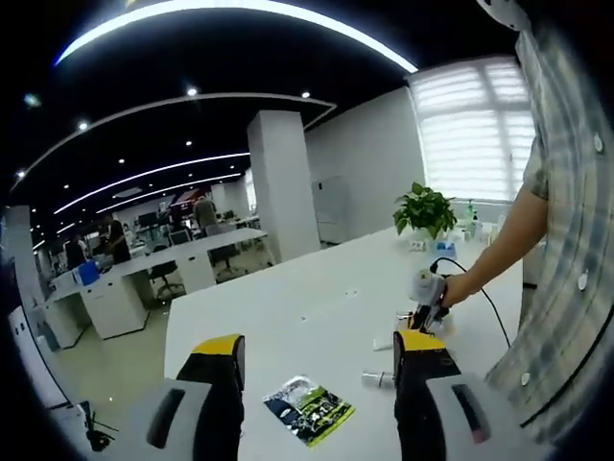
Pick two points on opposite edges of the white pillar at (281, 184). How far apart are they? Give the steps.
True size: about 81.5 cm
Edge pixels: (255, 188), (309, 181)
Size in pixels = sqrt((309 - 255)^2 + (188 - 181)^2) = 54 px
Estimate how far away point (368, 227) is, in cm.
311.4
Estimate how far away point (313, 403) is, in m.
0.304
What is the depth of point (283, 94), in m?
2.228
